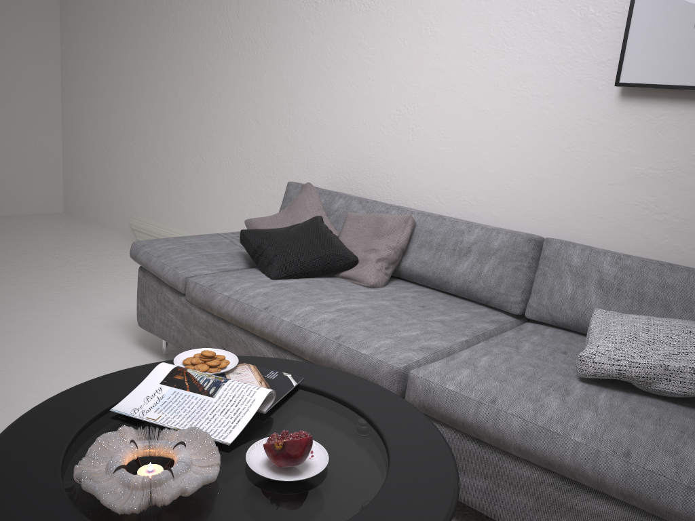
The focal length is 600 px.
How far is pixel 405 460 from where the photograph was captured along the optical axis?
1.26 metres

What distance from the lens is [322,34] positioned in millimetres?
3333

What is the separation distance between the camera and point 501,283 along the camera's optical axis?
2384 millimetres

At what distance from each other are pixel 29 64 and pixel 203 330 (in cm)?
402

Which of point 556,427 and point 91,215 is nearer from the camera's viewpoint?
point 556,427

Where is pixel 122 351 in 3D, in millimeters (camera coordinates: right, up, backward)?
(-1134, -410, -2738)

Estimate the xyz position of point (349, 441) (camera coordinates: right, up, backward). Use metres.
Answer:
(-0.05, -0.40, -1.33)

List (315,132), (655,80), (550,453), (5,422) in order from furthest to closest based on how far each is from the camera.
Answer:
(315,132)
(655,80)
(5,422)
(550,453)

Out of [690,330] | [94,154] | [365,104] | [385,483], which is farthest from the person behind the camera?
[94,154]

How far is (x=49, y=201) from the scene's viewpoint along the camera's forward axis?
216 inches

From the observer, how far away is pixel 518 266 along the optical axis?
2.36 m

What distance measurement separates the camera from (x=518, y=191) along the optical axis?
2.71 meters

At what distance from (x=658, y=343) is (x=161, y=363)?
1373mm

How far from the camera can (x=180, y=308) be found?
2470mm

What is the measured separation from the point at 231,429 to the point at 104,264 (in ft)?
10.4

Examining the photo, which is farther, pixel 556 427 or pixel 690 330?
pixel 690 330

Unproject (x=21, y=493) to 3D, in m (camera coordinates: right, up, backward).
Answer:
(-0.61, -0.40, -1.04)

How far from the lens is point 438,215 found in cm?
266

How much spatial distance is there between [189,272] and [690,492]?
191cm

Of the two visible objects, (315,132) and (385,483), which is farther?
(315,132)

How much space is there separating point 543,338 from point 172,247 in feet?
5.28

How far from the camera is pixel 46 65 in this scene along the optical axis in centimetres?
521

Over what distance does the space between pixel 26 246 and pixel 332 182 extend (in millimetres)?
2439
